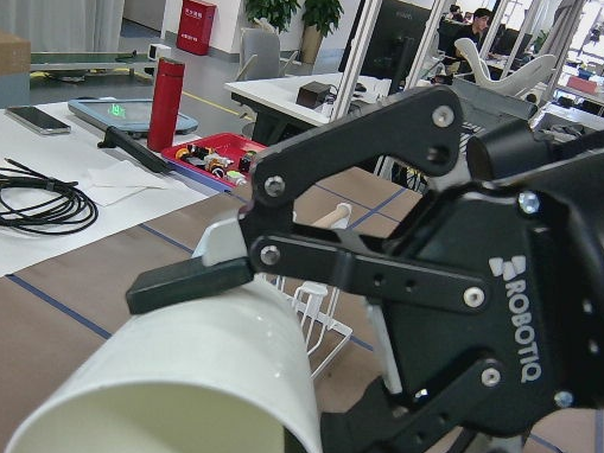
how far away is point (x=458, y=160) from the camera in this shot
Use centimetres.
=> 15.2 centimetres.
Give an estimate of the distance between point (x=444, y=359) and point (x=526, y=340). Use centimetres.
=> 2.4 centimetres.
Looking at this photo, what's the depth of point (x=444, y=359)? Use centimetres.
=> 16.1 centimetres.
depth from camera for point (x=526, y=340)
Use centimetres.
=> 16.2 centimetres.
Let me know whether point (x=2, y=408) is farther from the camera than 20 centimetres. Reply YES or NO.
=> YES.
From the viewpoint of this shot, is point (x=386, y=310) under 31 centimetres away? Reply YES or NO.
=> YES.
